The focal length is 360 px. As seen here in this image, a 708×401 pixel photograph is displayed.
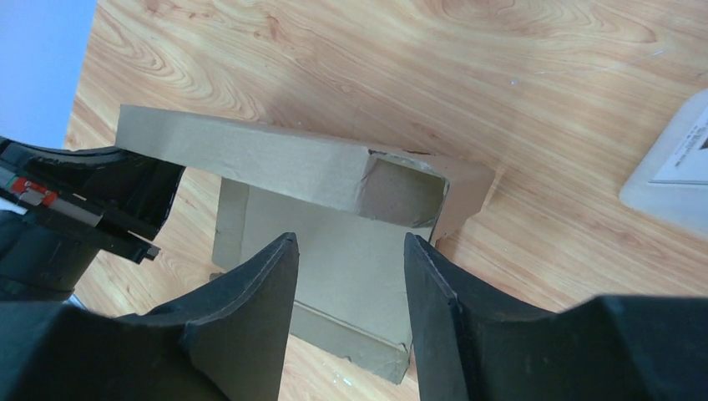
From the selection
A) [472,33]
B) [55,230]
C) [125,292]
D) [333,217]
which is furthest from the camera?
[125,292]

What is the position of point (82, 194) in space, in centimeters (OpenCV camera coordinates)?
(-16.4, -0.3, 21.6)

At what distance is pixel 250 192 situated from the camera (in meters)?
0.36

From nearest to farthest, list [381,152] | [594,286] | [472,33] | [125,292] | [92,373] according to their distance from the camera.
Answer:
[92,373] < [381,152] < [594,286] < [472,33] < [125,292]

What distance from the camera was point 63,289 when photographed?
0.22m

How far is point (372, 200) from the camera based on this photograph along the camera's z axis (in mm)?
157

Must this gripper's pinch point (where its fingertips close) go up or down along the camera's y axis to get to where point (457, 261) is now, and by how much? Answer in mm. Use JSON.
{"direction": "down", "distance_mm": 31}

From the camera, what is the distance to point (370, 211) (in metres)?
0.16

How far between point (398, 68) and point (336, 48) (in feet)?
0.20

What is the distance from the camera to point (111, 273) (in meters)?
0.48

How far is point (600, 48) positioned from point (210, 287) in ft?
0.88

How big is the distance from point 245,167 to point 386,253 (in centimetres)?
15.8

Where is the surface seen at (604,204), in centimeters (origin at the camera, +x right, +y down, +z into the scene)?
(16.7, 0.4, 23.3)

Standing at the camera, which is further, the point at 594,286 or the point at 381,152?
the point at 594,286

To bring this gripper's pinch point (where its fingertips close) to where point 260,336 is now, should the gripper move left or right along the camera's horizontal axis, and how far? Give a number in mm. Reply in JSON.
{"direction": "left", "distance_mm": 17}

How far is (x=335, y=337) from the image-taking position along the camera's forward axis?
1.090 ft

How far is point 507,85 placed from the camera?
0.835 ft

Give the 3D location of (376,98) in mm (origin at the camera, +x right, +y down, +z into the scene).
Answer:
(22, -83, 299)

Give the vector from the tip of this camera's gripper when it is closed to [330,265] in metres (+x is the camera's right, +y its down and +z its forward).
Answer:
(-0.013, 0.043, 0.180)

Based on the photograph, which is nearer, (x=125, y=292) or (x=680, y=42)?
(x=680, y=42)

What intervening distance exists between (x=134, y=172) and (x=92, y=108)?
12.50 inches

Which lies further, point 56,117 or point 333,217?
point 56,117

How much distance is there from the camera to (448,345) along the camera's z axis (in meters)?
0.08

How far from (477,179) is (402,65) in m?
0.13

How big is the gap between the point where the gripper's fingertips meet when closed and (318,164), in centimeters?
3.8

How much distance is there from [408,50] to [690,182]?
0.20 metres

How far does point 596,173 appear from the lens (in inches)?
9.23
